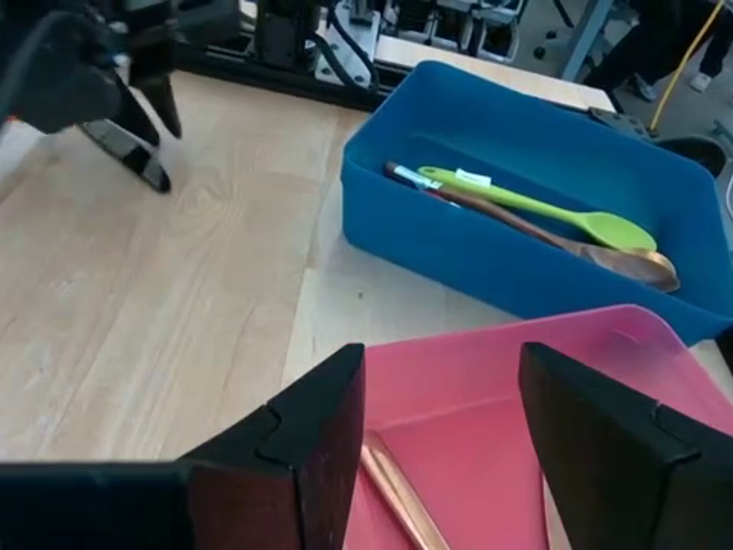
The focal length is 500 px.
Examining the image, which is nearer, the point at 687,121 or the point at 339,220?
the point at 339,220

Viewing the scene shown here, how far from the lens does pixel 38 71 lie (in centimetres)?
24.6

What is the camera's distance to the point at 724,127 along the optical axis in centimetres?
266.4

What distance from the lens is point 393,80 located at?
47.9cm

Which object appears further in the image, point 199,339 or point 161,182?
point 161,182

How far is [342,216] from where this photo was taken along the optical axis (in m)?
0.362

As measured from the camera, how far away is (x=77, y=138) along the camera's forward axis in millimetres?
365

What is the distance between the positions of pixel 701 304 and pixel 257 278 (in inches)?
11.04

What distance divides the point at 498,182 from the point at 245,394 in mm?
283

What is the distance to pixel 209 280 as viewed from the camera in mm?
300

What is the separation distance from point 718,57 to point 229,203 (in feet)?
11.875

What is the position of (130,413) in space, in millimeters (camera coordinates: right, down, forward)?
(-111, 65, 239)

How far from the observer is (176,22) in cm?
28.1

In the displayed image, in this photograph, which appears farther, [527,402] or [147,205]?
[147,205]

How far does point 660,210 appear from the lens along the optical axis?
0.402 m

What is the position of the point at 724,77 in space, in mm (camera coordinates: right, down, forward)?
(2333, -1289, 3087)

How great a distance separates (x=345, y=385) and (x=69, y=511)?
0.163ft
